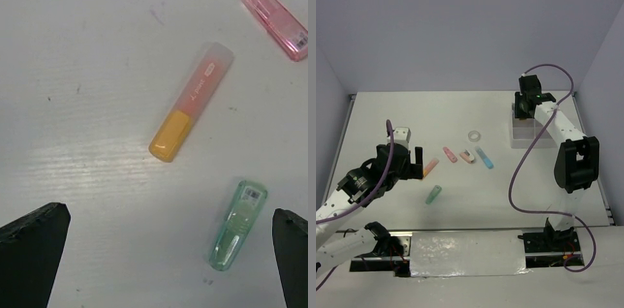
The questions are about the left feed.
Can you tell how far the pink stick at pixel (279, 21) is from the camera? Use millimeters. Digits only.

346

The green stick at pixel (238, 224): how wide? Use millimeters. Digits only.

24

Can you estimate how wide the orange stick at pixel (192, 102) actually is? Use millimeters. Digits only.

25

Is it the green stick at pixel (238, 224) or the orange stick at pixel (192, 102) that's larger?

orange stick

